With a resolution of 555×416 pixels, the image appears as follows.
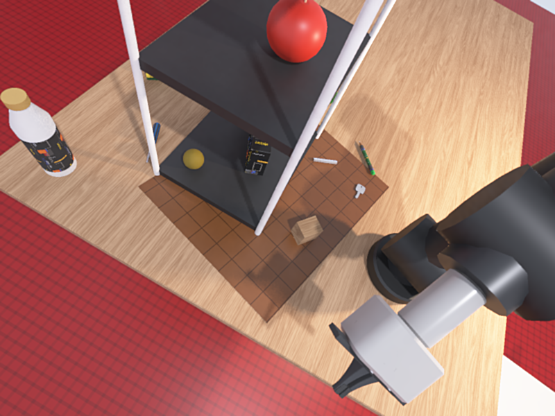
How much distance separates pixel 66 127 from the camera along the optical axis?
61.1 centimetres

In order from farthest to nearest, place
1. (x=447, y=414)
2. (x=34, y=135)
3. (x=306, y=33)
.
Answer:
(x=447, y=414), (x=34, y=135), (x=306, y=33)

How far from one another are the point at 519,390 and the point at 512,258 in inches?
41.55

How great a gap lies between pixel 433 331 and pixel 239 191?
42.2cm

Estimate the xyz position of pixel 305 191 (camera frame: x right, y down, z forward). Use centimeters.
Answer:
(6.2, -3.6, 68.0)

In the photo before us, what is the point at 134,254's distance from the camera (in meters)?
0.539

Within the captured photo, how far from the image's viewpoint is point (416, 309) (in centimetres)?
31.9

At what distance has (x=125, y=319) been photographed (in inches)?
48.06

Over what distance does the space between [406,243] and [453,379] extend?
28.7 cm

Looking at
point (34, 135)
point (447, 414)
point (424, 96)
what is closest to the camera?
point (34, 135)

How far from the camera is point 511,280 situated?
28.5 centimetres

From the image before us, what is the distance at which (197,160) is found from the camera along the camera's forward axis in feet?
1.937

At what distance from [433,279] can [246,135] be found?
46.7 cm

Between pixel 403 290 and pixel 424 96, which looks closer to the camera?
pixel 403 290

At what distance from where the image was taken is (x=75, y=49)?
1732 millimetres

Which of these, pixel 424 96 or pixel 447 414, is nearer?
pixel 447 414

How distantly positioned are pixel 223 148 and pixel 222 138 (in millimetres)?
26

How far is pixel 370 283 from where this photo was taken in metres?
0.622

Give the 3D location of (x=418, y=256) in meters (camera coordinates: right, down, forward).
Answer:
(0.240, 0.082, 0.524)

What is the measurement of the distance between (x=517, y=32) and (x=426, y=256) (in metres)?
1.330

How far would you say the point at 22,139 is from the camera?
47.1 centimetres

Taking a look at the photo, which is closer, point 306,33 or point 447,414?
point 306,33

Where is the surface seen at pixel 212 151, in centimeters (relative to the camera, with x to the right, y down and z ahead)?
(-13.6, -11.9, 64.8)
